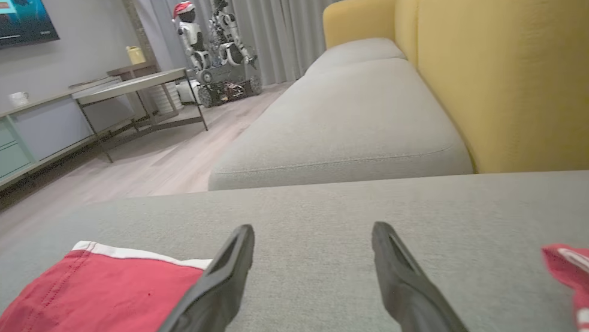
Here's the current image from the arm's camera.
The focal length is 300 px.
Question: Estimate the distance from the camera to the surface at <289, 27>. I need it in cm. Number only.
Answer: 362.6

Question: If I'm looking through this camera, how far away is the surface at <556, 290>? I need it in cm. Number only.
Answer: 18.1

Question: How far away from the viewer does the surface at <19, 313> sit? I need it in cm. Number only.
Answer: 20.0

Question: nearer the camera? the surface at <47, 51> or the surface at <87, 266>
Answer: surface at <87, 266>

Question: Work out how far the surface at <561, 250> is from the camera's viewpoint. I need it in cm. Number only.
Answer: 15.6

